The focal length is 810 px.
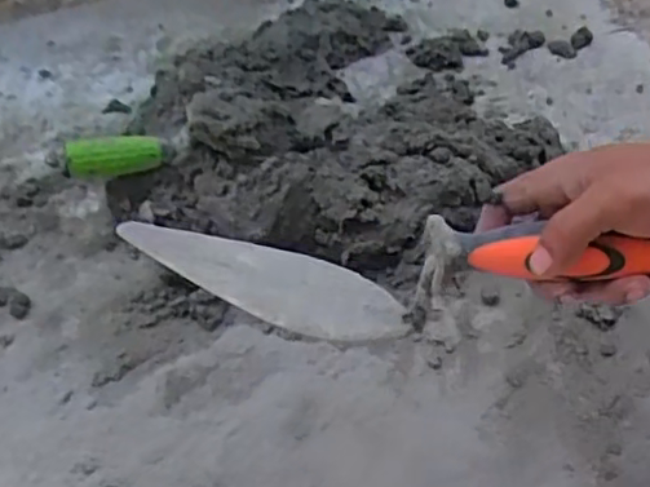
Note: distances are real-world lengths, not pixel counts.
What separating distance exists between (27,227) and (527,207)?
49.3 cm

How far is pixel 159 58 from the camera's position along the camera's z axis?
0.864 meters

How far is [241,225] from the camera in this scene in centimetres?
66.6

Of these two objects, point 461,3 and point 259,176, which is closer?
point 259,176

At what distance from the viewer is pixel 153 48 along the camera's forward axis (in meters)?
0.874

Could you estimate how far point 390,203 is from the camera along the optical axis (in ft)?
2.179

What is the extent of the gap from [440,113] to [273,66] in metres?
0.180

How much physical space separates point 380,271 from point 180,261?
263 mm

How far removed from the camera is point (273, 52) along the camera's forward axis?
0.819 metres

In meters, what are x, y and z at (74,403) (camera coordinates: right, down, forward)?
(-0.187, 0.121, 0.631)

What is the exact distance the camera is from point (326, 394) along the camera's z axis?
0.611 m

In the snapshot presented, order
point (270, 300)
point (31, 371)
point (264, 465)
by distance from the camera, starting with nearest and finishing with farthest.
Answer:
1. point (270, 300)
2. point (264, 465)
3. point (31, 371)

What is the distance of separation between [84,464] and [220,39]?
477 mm

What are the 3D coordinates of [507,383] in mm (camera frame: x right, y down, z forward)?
(138, 106, 600)

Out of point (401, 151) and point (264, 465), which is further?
point (401, 151)

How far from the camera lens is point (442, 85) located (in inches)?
31.77

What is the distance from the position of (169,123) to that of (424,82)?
25.3 centimetres

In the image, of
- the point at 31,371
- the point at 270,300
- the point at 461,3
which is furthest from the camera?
the point at 461,3

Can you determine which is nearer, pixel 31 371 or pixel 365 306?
pixel 365 306

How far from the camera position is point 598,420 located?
0.571 metres

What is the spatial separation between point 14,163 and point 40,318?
7.21 inches

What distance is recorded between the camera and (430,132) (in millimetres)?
698

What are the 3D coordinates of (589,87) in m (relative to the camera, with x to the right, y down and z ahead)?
(0.272, -0.161, 0.807)
